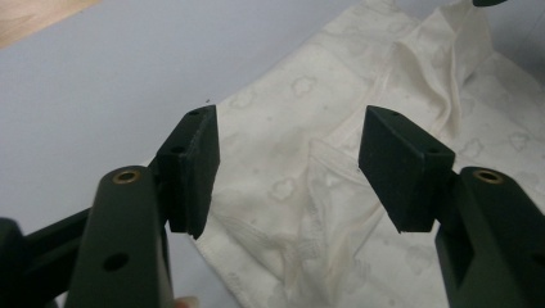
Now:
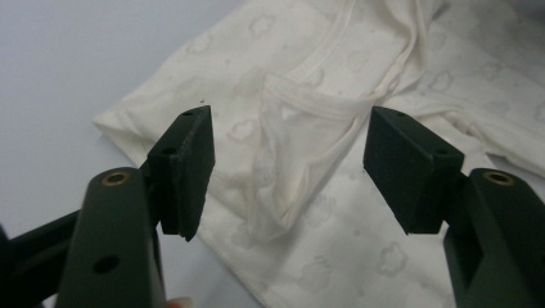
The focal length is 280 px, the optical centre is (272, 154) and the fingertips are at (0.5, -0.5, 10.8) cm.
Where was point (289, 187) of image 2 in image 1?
[329, 254]
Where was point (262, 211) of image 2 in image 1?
[308, 282]
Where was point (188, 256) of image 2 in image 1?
out of view
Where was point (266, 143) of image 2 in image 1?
[314, 212]
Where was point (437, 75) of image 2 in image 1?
[468, 142]
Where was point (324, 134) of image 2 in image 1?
[364, 200]
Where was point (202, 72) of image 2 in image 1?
[245, 127]
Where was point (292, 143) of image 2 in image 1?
[333, 209]
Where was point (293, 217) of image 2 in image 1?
[331, 284]
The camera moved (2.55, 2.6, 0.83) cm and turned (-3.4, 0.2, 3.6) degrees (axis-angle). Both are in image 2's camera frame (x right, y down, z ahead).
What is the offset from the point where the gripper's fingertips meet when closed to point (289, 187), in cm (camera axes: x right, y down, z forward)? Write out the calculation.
In image 1: (329, 254)
Lens distortion: small
Corrected for the turn = (329, 254) rotated by (3.4, -0.2, -3.6) degrees = (332, 232)
Disparity in y = 232 - 187 = 45 px
Pixels from centre = 232 - 154 = 78 px
Depth = (focal length * move down - pixels from centre * move ahead) / disparity = (280 * 2.6 - 78 * 0.83) / 45 = (728 - 64.74) / 45 = 663.26 / 45 = 14.7 cm
Right of the camera = (x - centre x) * depth / focal length = (289 - 272) * 14.7 / 280 = 0.9 cm
Down from the camera = (y - centre y) * depth / focal length = (187 - 154) * 14.7 / 280 = 1.7 cm
Offset = (right, down, depth) - fingertips = (0.9, 1.7, 14.7) - (0.5, -0.5, 10.8) = (0.4, 2.2, 3.9) cm
Would the fingertips close on that exact spot? no
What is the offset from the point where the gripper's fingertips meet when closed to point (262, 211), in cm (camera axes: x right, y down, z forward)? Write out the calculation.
In image 1: (308, 282)
Lens distortion: small
Corrected for the turn = (308, 282) rotated by (3.4, -0.2, -3.6) degrees = (313, 260)
Disparity in x = 313 - 262 = 51 px
Pixels from centre = 313 - 272 = 41 px
Depth = (focal length * move right - pixels from centre * move ahead) / disparity = (280 * 2.55 - 41 * 0.83) / 51 = (714 - 34.03) / 51 = 679.97 / 51 = 13.3 cm
Right of the camera = (x - centre x) * depth / focal length = (262 - 272) * 13.3 / 280 = -0.5 cm
Down from the camera = (y - centre y) * depth / focal length = (211 - 154) * 13.3 / 280 = 2.7 cm
Offset = (right, down, depth) - fingertips = (-0.5, 2.7, 13.3) - (0.5, -0.5, 10.8) = (-1.0, 3.2, 2.5) cm
Would the fingertips close on that exact spot? no
